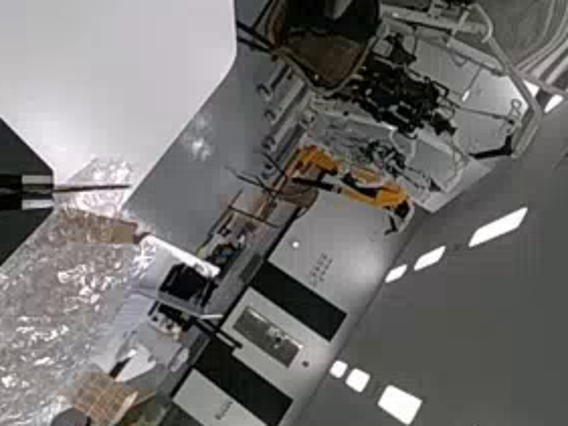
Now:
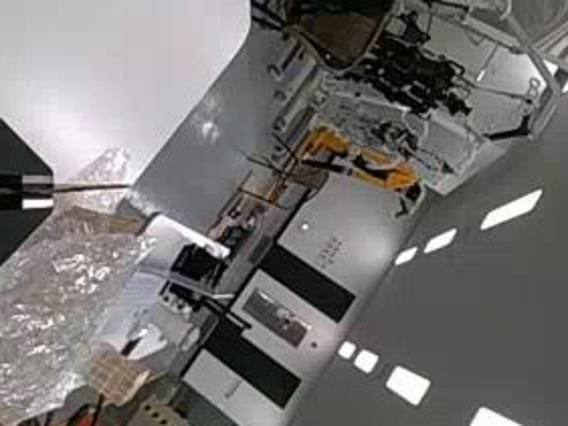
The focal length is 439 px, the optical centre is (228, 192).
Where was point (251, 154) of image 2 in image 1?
[241, 172]
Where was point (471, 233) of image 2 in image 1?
[460, 250]
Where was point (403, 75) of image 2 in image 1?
[389, 96]
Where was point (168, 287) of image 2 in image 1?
[157, 307]
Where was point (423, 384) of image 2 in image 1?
[415, 403]
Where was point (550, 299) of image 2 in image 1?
[538, 316]
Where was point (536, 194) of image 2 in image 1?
[522, 211]
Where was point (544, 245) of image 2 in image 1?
[531, 262]
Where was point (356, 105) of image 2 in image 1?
[345, 125]
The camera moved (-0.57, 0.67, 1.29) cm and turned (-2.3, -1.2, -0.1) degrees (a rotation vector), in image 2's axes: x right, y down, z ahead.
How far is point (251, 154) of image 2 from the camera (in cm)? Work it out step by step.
Match in image 1: (241, 172)
Lens distortion: small
With the camera's turn undone = (241, 172) rotated by (2.3, 1.2, 0.1) degrees = (250, 154)
Parallax in x = 250 − 251 = -1 px, too small to triangulate
Estimated depth ≈ 441.0 cm
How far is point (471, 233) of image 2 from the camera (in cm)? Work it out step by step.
Match in image 1: (460, 250)
Lens distortion: small
With the camera's turn undone = (460, 250) rotated by (2.3, 1.2, 0.1) degrees = (471, 233)
Parallax in x = 471 − 471 = 0 px, too small to triangulate
Estimated depth ≈ 610.2 cm
